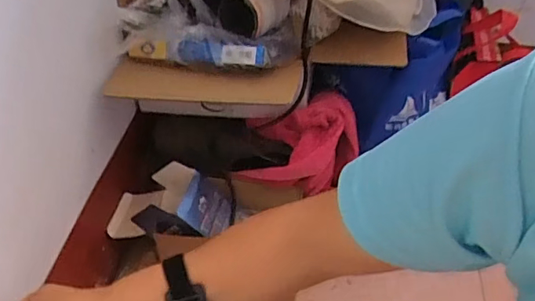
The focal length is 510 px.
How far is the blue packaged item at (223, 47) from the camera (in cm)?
67.7
